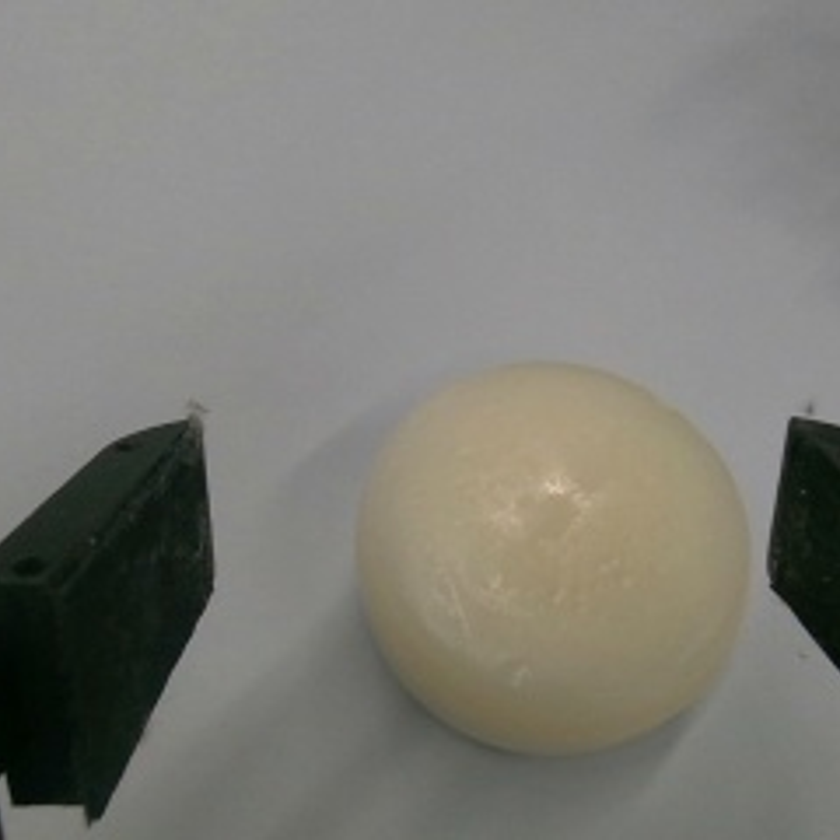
Question: How wide does the soap seen at (554, 554) measure? Use a full sentence.
Answer: The width across the soap seen at (554, 554) works out to 2.5 inches.

Question: What distance separates the soap seen at (554, 554) from the camera? Use a full sentence.
Answer: The soap seen at (554, 554) lies at roughly 4.5 inches from the camera.

